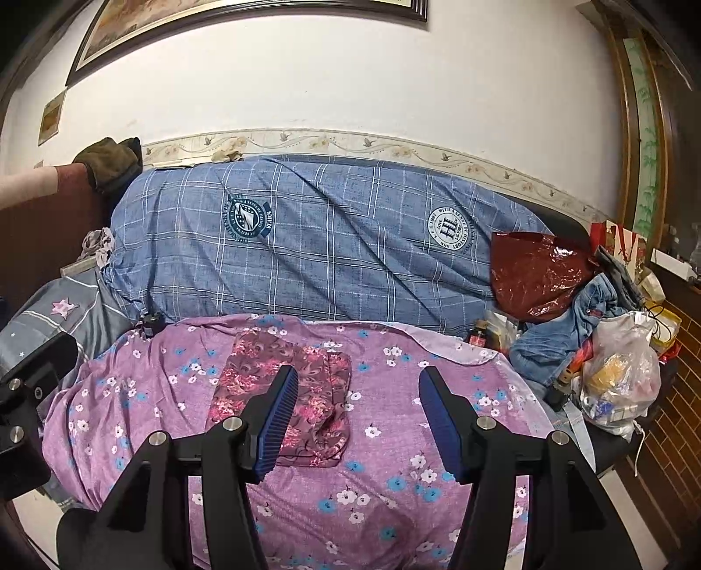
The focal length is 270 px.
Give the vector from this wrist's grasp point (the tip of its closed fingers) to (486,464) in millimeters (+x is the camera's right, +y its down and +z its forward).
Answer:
(35, 9, -72)

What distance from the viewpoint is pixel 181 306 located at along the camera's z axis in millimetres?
627

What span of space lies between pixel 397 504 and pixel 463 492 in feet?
0.348

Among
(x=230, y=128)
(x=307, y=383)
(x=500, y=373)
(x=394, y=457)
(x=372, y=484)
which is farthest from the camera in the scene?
(x=230, y=128)

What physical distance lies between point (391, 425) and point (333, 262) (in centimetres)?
40.9

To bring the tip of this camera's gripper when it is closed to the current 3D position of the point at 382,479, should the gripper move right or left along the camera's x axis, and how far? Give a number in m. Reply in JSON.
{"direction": "right", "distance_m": 0.037}

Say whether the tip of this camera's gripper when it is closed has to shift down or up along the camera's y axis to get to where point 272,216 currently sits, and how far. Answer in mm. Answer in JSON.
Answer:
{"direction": "up", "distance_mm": 250}

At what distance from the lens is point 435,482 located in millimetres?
324

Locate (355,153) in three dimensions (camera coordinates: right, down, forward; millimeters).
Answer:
(-1, -514, 845)

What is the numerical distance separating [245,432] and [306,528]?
303mm

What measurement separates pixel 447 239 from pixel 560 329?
0.391 m

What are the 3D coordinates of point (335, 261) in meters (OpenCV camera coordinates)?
(-0.050, -0.096, 0.664)

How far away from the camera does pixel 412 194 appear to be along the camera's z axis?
0.689 metres

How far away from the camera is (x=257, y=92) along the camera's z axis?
2.305 ft

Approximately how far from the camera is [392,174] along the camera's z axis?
2.282 feet

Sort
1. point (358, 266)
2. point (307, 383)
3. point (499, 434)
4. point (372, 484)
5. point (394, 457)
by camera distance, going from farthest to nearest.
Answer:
point (358, 266) → point (307, 383) → point (394, 457) → point (372, 484) → point (499, 434)

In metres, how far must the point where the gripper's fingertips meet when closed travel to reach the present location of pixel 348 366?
0.415

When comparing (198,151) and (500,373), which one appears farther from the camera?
(198,151)

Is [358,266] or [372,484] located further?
[358,266]

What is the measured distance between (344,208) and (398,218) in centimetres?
14.1

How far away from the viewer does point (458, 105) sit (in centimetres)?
77.9

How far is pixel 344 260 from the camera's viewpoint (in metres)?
0.665

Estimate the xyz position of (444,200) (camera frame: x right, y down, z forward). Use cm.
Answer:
(25.3, -28.3, 69.7)

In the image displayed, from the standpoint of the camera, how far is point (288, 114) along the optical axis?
2.493 ft

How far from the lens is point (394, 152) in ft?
2.801

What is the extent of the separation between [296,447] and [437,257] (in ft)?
1.834

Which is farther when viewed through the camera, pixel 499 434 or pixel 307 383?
pixel 307 383
